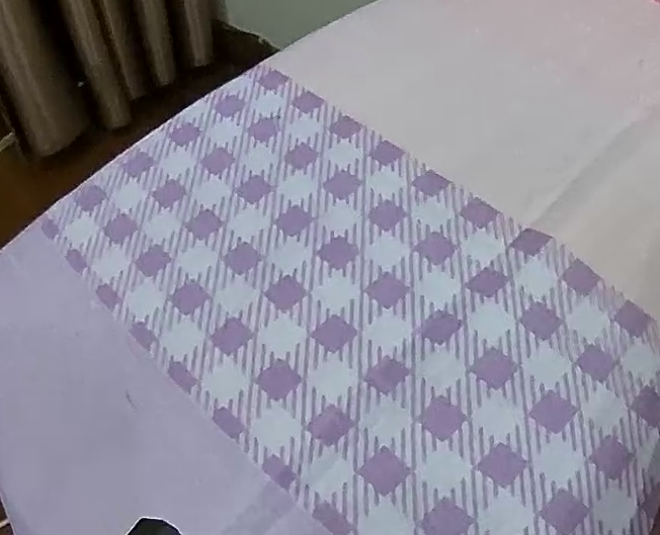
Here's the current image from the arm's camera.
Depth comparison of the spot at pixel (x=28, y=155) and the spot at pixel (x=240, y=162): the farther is the spot at pixel (x=28, y=155).
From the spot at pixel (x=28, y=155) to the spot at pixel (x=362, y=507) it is 1.095 m.
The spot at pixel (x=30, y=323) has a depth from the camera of 0.235 m.
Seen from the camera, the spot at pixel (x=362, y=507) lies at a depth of 0.185 m.
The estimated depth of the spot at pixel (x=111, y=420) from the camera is 0.208 m.
